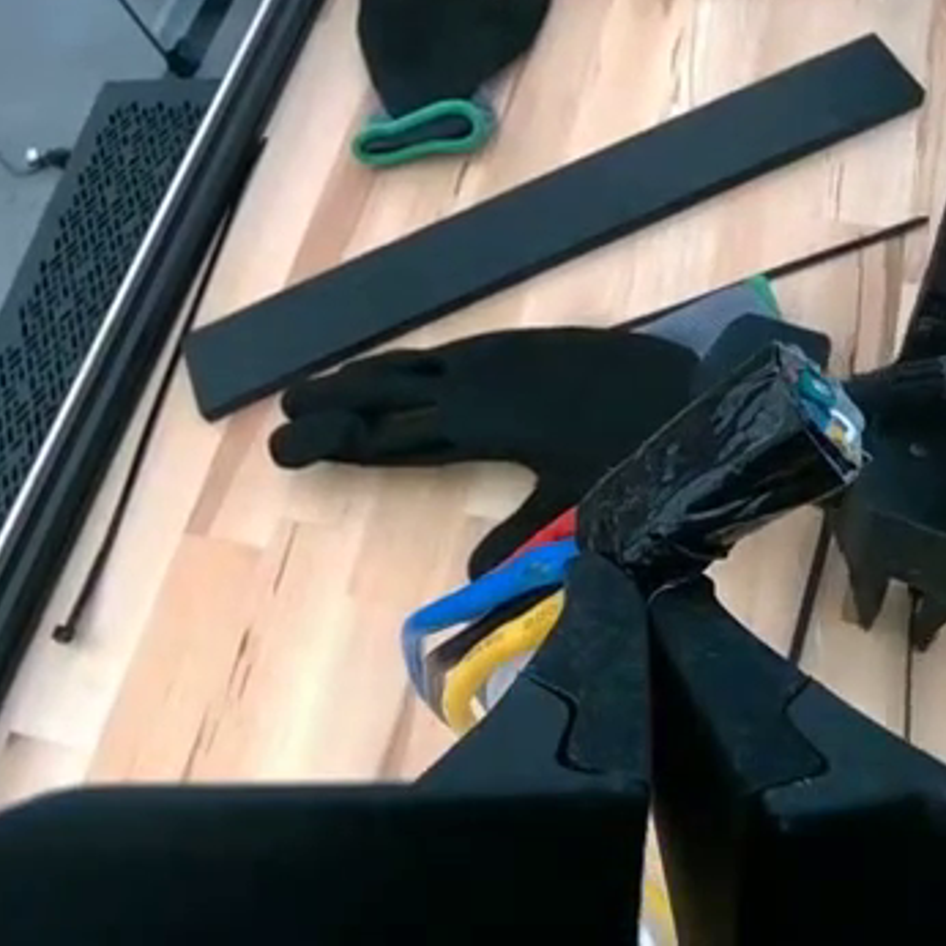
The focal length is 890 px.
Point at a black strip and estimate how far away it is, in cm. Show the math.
Position in the image: (846, 88)
Edge pixels: (191, 380), (901, 65)
Apparent size = √((901 − 191)² + (380 − 65)²) = 777 px
Real size ≈ 40.0 cm
Depth = focal length × real size ÷ apparent size = 890 × 40.0 ÷ 777 = 45.8 cm
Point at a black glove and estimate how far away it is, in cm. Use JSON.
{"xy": [548, 397], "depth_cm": 39.9}
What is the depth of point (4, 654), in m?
0.40
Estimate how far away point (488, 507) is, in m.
0.40
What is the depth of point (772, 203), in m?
0.45
